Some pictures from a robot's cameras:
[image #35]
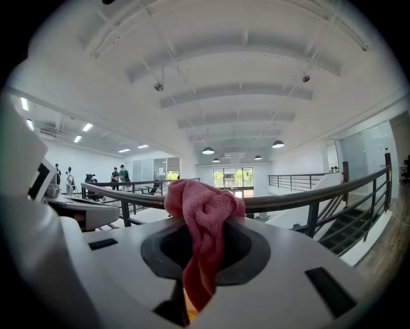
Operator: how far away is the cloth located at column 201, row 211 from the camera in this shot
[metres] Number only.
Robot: 0.081
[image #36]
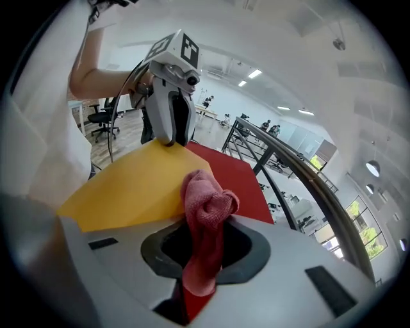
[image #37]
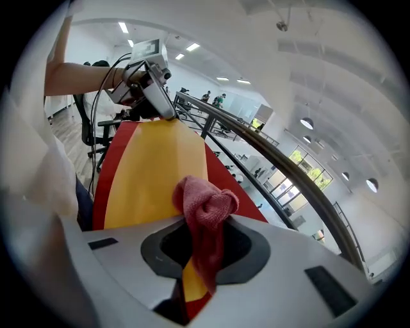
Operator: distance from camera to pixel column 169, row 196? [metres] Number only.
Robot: 0.099
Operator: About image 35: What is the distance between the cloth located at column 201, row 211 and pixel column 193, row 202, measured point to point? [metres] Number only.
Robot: 0.011
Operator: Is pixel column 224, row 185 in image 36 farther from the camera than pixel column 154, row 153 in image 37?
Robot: yep
